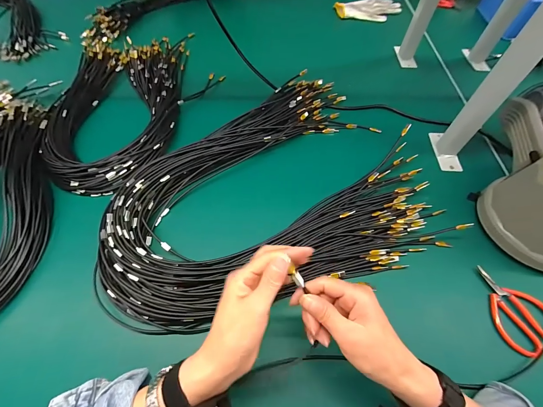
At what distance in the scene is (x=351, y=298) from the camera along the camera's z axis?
9.67 inches

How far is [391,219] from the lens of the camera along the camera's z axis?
1.363ft

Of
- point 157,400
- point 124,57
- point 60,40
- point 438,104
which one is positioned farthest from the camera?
point 60,40

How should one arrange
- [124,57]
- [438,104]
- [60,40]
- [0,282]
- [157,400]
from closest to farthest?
[157,400]
[0,282]
[438,104]
[124,57]
[60,40]

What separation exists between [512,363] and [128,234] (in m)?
0.559

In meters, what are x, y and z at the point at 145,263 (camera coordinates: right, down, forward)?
(-0.178, 0.084, 0.366)

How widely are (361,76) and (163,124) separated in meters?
0.505

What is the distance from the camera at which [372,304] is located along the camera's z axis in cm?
24.0

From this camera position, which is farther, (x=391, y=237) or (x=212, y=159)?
(x=212, y=159)

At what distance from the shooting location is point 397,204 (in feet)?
1.446

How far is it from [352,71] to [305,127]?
10.84 inches

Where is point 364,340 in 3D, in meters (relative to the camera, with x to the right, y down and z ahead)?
(0.082, 0.120, 0.227)

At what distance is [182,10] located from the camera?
2.889ft

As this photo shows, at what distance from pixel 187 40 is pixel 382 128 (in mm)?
611

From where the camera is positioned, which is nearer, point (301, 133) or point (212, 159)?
point (212, 159)

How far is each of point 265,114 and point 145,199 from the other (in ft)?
0.938

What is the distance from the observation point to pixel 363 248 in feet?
1.319

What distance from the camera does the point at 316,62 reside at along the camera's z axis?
691 millimetres

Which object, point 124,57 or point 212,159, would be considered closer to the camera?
point 212,159

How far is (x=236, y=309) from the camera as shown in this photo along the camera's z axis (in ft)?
0.739

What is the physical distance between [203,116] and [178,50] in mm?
277

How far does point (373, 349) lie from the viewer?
0.732 ft

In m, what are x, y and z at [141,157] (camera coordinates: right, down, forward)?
(-0.243, -0.086, 0.484)
